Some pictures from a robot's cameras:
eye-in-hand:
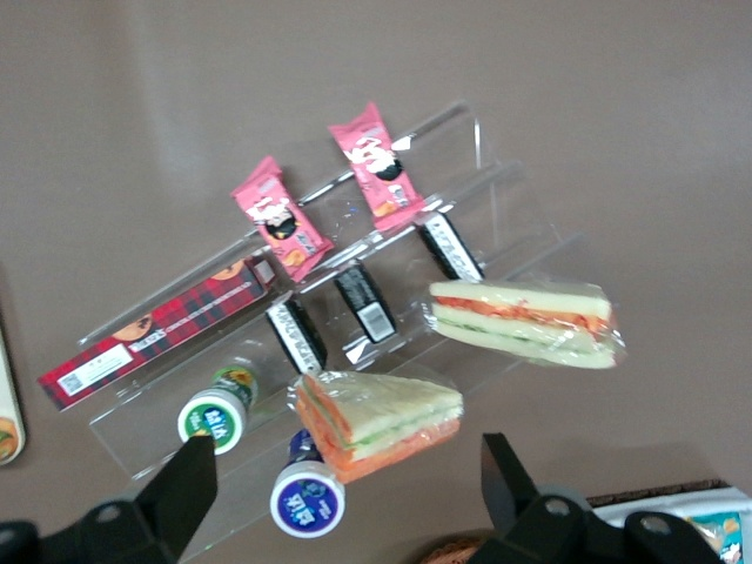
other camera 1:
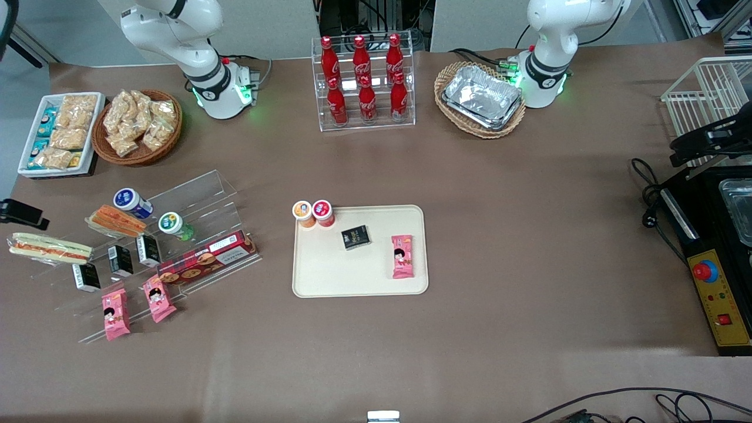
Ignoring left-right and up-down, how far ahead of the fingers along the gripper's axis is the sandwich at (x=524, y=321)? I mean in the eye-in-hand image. It's 18.7 centimetres.
